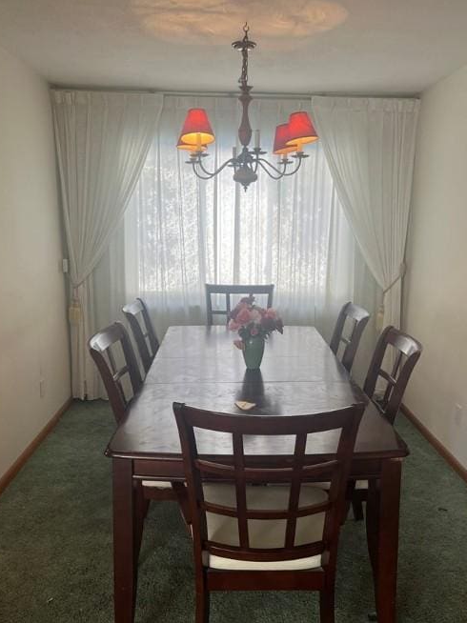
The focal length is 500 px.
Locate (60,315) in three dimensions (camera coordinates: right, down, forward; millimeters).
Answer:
(-1316, 34, 3814)

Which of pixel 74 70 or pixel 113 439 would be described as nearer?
pixel 113 439

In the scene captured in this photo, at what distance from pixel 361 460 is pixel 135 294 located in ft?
8.97

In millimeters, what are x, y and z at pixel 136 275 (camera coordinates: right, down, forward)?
(-759, -280, 3924)

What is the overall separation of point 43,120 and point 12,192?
0.83 metres

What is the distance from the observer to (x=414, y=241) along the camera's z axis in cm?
381

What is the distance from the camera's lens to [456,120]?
3.13 m

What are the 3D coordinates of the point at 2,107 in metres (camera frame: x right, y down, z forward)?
(-1.30, -1.15, 2.85)

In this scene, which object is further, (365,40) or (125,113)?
(125,113)

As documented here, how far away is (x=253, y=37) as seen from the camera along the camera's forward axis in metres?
2.58

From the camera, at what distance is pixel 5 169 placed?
2.88 meters

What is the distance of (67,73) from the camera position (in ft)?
11.1

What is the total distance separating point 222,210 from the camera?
387cm

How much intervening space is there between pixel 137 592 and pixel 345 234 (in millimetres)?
2907

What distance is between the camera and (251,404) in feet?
6.48

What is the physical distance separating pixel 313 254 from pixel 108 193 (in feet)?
5.39

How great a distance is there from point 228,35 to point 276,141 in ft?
2.14

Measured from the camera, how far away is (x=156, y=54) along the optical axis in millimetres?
2903

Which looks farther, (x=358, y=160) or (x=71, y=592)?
(x=358, y=160)

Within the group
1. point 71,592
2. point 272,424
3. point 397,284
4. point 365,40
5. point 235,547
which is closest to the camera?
point 272,424

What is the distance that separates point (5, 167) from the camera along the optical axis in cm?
288

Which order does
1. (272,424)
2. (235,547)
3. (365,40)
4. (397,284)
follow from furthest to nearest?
(397,284)
(365,40)
(235,547)
(272,424)

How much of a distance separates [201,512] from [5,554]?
1266 millimetres
